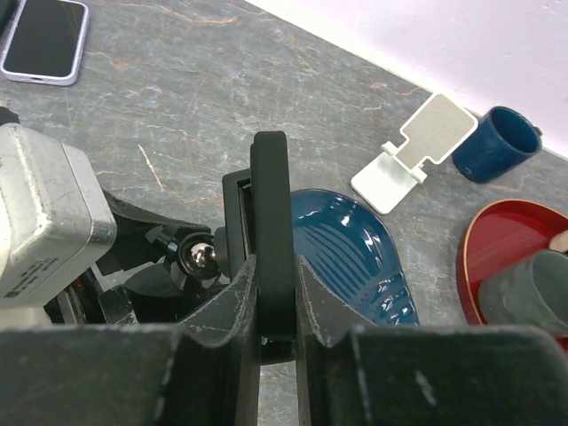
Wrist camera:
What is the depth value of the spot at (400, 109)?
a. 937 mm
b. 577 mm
b
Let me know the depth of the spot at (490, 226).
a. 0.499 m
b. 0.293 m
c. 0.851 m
a
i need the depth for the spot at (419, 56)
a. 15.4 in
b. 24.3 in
b
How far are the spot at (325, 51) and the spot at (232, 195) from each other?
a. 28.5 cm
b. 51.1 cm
b
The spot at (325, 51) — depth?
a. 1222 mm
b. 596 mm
b
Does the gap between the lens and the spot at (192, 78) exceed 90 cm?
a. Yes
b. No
b
